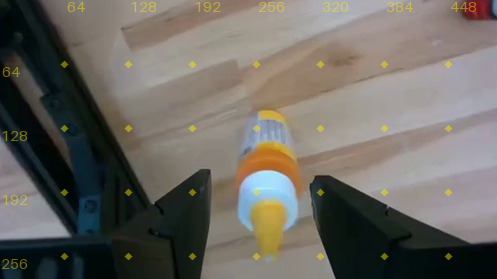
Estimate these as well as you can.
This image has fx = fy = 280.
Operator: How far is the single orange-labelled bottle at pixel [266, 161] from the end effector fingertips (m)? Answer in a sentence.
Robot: The straight-line distance between the gripper tips and the single orange-labelled bottle at pixel [266, 161] is 0.019 m.
